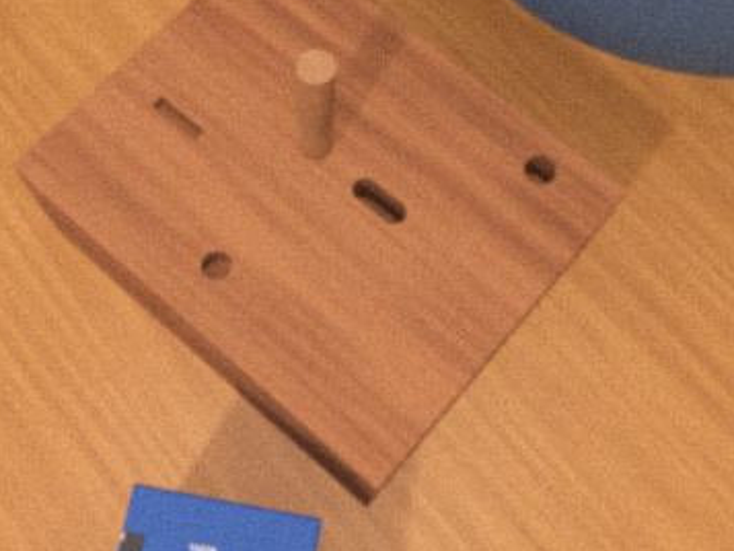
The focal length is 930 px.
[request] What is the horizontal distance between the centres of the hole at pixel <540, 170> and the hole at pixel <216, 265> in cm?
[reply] 9.4 cm
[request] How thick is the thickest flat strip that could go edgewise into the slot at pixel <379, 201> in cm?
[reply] 0.7 cm
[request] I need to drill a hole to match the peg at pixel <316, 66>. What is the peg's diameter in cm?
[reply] 1.0 cm
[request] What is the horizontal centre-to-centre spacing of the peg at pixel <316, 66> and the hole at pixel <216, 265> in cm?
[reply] 4.5 cm
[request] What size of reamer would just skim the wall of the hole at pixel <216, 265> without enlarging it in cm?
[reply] 0.8 cm
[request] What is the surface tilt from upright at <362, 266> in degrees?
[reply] 90 degrees
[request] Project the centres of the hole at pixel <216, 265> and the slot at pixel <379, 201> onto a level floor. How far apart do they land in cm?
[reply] 4.8 cm
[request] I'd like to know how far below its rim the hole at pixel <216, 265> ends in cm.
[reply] 0.7 cm
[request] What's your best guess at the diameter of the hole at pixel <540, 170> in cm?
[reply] 0.9 cm
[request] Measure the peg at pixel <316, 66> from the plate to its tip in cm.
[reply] 4.2 cm
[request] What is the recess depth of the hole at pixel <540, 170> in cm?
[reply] 1.2 cm
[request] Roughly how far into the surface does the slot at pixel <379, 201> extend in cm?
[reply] 1.4 cm
